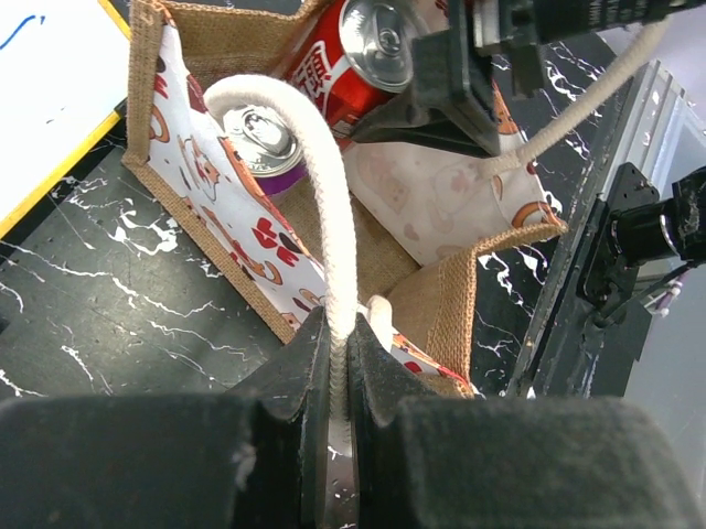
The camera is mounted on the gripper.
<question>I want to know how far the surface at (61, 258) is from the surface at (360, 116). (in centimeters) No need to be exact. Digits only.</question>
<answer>21</answer>
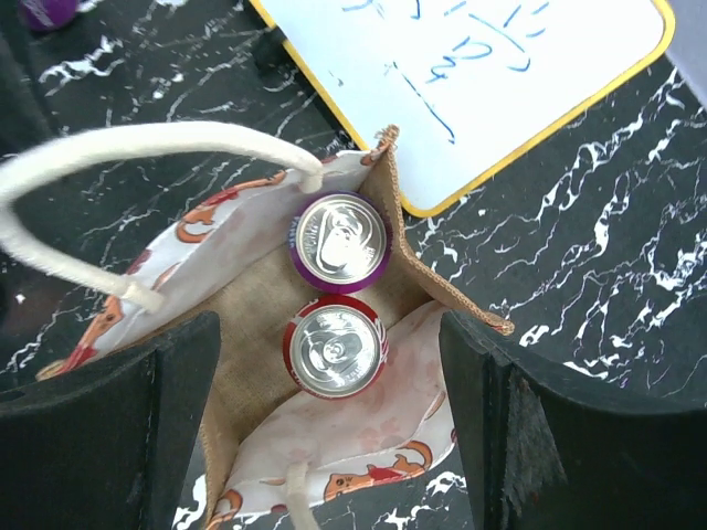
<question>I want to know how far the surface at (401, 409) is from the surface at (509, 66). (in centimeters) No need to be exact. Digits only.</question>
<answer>25</answer>
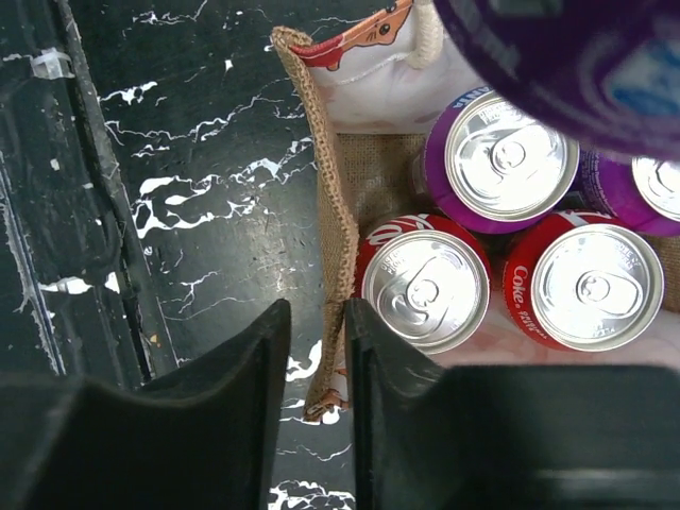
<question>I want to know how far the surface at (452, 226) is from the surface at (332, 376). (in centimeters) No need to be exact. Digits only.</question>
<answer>8</answer>
